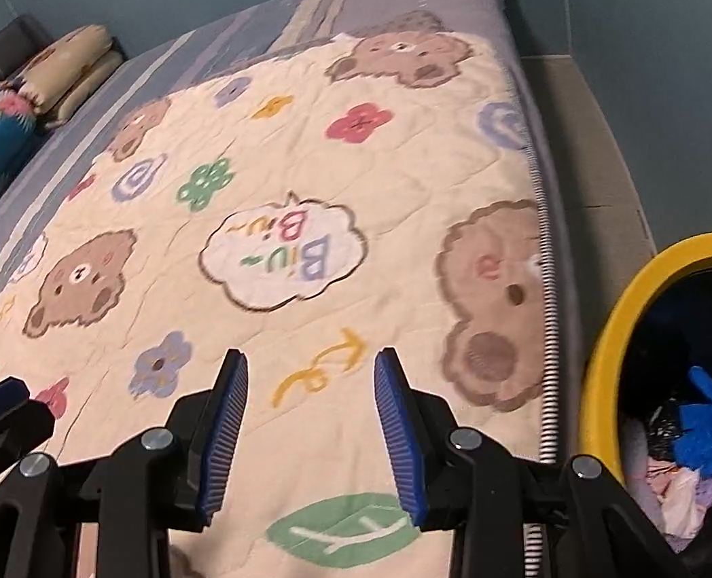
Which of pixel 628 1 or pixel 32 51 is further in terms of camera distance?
pixel 32 51

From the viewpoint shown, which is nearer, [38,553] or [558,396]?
[38,553]

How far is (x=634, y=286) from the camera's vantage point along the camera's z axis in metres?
0.24

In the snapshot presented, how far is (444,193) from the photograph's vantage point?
38.3 cm

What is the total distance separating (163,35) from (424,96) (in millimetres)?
1782

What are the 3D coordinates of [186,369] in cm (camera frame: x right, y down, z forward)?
(-15.7, 7.9, 36.6)

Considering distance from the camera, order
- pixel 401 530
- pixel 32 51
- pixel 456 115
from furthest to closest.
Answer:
pixel 32 51 → pixel 456 115 → pixel 401 530

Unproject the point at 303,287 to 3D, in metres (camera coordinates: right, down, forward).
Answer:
(-0.048, -0.001, 0.377)

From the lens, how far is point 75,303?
49.0 centimetres

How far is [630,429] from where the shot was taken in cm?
34.6

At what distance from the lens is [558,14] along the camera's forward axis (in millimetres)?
1229

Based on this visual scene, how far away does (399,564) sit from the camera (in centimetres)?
21.1

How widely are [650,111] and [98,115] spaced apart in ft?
5.52

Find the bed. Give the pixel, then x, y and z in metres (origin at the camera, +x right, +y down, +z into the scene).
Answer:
[310, 248], at (-0.044, -0.039, 0.399)

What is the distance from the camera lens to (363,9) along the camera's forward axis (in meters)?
0.92

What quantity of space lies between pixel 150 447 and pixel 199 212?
1.564 ft

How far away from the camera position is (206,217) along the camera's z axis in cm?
49.4

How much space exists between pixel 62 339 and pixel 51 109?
4.907 ft
